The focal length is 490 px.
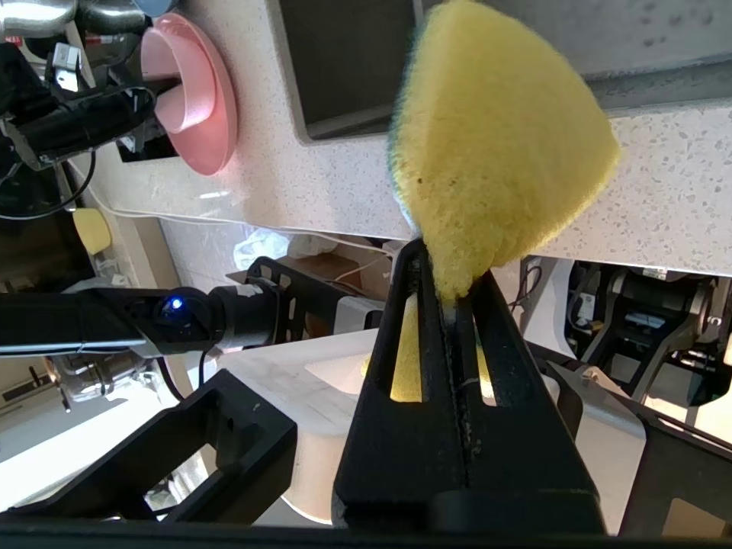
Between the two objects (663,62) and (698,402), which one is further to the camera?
(698,402)

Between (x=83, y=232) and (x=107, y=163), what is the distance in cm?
26.5

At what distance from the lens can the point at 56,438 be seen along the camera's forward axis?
9.878ft

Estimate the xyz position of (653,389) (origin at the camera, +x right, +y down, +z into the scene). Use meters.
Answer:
(0.626, 0.250, 1.033)

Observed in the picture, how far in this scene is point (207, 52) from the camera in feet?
1.83

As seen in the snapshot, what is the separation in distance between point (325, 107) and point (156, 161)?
44.0 cm

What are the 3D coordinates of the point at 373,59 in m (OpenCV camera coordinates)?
(0.009, -0.266, 0.611)

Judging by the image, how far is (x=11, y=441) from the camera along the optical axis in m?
2.94

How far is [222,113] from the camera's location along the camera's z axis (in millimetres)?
583

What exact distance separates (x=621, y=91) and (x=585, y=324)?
0.82 m

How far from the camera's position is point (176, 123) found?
0.62m

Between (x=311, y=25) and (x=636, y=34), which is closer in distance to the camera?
(x=636, y=34)

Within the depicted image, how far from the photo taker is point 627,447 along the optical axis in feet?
1.22

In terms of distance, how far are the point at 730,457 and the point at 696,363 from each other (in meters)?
0.79

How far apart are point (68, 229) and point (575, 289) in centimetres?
128.2

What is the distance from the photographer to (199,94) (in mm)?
577

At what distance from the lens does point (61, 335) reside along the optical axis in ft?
1.79

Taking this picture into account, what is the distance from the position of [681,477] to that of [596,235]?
19.1 cm

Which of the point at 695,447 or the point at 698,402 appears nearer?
the point at 695,447

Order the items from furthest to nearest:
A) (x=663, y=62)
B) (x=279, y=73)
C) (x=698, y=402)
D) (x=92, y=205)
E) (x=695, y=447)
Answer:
1. (x=92, y=205)
2. (x=698, y=402)
3. (x=279, y=73)
4. (x=663, y=62)
5. (x=695, y=447)

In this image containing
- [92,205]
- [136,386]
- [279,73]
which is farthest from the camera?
[136,386]

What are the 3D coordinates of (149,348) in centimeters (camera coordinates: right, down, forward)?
(-25.4, 8.7, 59.2)

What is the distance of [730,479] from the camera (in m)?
0.32
